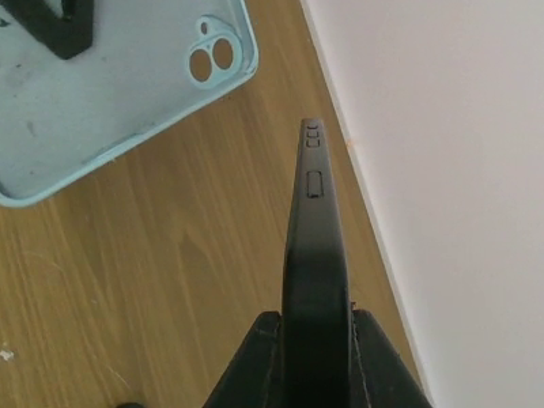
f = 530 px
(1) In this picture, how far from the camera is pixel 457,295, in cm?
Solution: 54.8 cm, roughly.
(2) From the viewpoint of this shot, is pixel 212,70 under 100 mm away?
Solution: No
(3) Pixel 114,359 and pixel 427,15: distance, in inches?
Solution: 15.5 in
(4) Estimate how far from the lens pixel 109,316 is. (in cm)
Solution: It's 34.0 cm away.
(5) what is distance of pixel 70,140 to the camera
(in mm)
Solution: That's 218 mm.
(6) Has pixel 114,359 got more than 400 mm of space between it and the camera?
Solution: No
